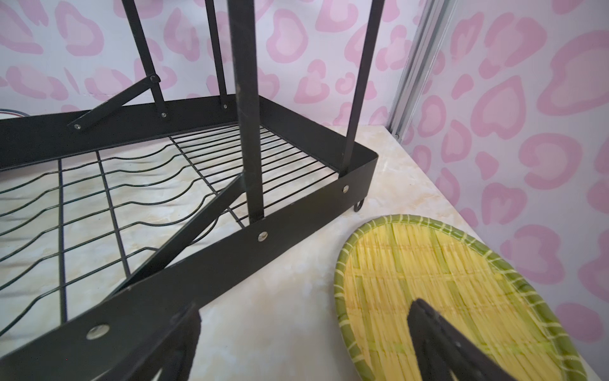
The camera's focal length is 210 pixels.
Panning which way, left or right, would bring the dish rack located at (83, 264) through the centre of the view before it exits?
Left.
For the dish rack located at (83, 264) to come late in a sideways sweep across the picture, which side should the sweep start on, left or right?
Right.
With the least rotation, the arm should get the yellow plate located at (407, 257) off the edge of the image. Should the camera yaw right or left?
Left.
